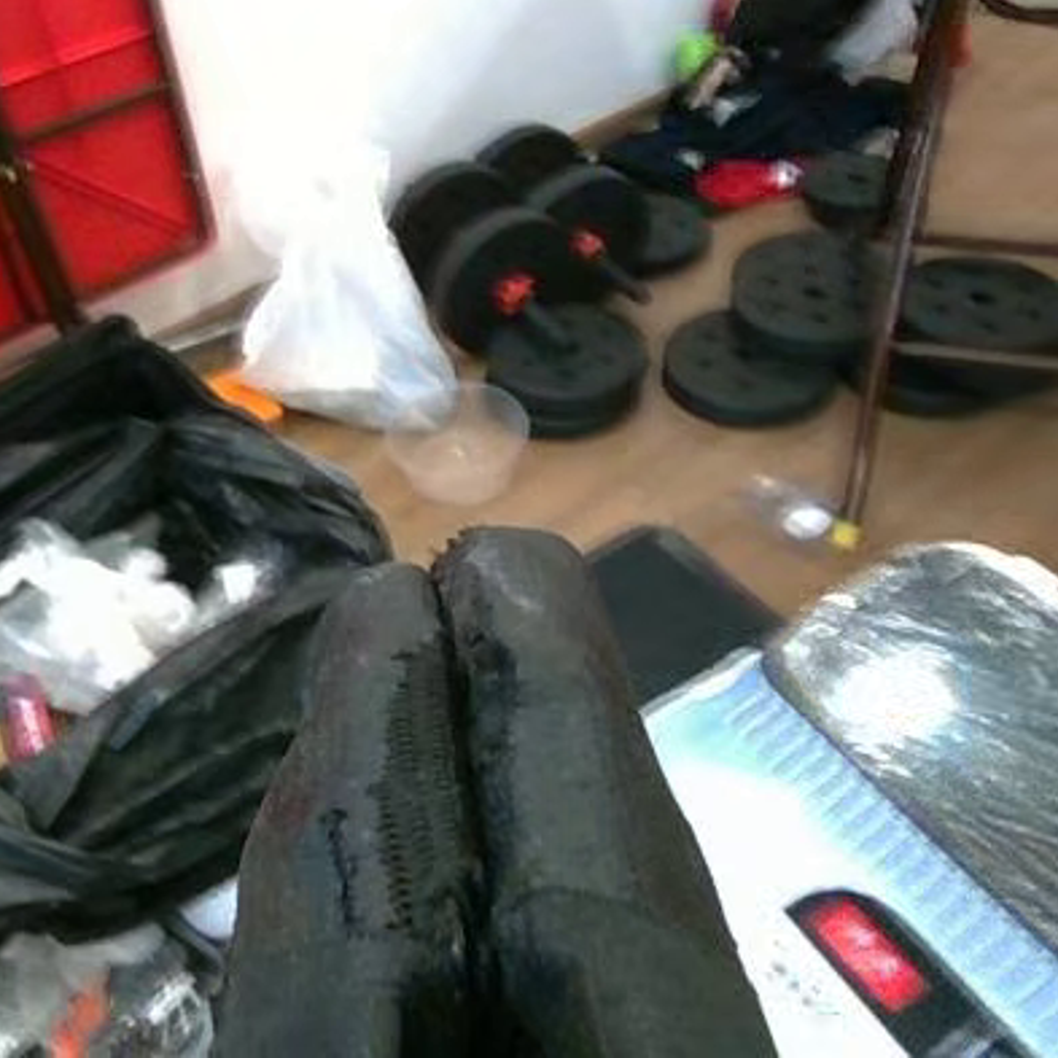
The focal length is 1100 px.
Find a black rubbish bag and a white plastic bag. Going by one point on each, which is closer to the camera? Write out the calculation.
Black rubbish bag: at (127, 817), depth ≈ 81.5 cm
White plastic bag: at (343, 345), depth ≈ 133.9 cm
Comparison: 81.5 < 133.9
Closer to the camera: black rubbish bag
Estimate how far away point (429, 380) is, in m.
1.328
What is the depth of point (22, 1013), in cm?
85.9
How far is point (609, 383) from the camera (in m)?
1.286
